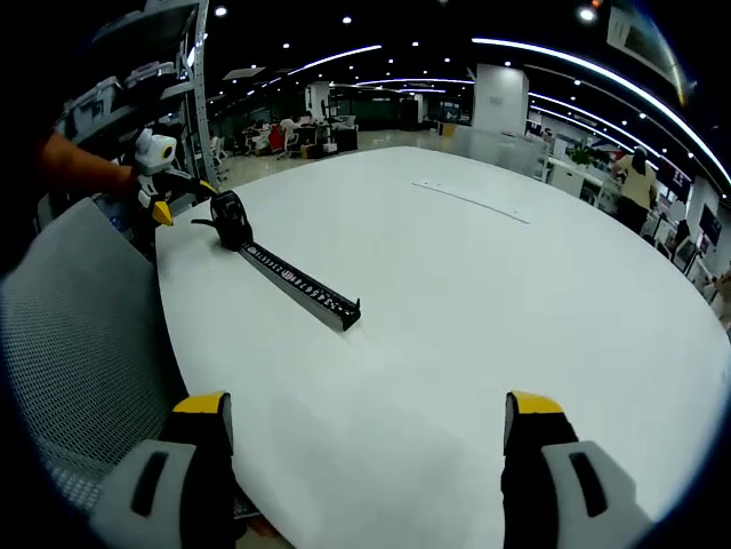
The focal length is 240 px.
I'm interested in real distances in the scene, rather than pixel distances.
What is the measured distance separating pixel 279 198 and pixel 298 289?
0.354 meters

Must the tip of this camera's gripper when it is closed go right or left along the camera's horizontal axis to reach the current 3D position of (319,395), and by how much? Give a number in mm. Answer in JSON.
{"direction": "left", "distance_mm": 43}

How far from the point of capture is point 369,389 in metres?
0.176

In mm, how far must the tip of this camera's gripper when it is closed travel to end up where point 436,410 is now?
68

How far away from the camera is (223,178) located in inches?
145.03

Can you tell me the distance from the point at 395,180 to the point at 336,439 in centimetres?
59.6

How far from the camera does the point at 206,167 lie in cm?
84.1

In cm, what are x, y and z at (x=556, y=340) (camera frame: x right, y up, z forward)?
(20.3, -6.2, 19.9)

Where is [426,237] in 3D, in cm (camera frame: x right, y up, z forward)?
(8.6, 6.9, 35.4)

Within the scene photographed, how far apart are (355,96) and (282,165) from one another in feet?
10.157

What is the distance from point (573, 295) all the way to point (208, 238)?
0.616m

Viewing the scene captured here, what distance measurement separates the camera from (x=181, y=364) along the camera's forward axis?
179mm

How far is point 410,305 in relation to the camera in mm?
246

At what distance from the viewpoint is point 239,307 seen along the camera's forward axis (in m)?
0.243

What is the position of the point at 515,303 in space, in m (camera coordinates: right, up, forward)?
(0.170, -0.024, 0.244)

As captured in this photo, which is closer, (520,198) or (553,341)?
(553,341)

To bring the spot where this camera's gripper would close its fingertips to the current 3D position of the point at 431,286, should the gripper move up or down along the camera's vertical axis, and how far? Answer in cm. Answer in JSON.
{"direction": "up", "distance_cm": 5.8}

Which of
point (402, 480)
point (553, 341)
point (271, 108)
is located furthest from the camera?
point (271, 108)

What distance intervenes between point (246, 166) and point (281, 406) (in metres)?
5.438

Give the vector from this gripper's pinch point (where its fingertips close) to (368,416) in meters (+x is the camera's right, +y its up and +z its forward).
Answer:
(-0.005, -0.037, 0.033)

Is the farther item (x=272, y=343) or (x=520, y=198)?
(x=520, y=198)

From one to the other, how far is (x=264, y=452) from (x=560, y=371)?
0.883ft

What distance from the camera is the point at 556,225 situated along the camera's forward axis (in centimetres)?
42.6

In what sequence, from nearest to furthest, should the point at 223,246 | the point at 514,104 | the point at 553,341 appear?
the point at 553,341, the point at 223,246, the point at 514,104

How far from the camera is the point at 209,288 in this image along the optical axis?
268 millimetres

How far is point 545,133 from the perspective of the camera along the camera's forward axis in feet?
12.964

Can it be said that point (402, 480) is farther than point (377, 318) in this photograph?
No
